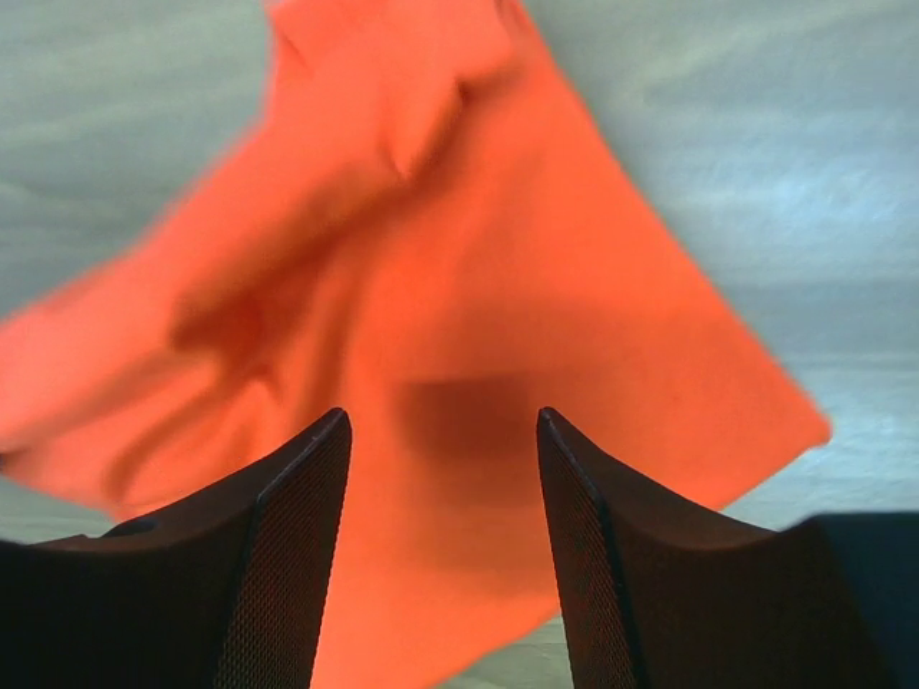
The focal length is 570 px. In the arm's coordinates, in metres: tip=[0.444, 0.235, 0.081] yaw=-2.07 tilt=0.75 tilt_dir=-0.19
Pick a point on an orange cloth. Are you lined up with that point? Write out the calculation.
Orange cloth: at (422, 251)
Where the gripper would land if lowered straight down: (481, 383)
Gap right in the image ~ -0.021 m
Gap up in the image ~ 0.044 m
Image right, in the arm's axes = (cos(yaw), sin(yaw)) = (cos(-2.07), sin(-2.07)) = (-0.479, -0.878)
Image up, in the arm's axes = (-sin(yaw), cos(yaw)) = (0.878, -0.479)
Move = gap right * image right + gap up * image up = -0.021 * (-0.479, -0.878) + 0.044 * (0.878, -0.479) = (0.049, -0.003) m
Target = tip + move = (0.444, 0.235) + (0.049, -0.003) = (0.493, 0.232) m
Length of the move = sqrt(0.049**2 + (-0.003)**2) = 0.049 m
Lined up (within 0.02 m)? 0.049 >= 0.02, so no
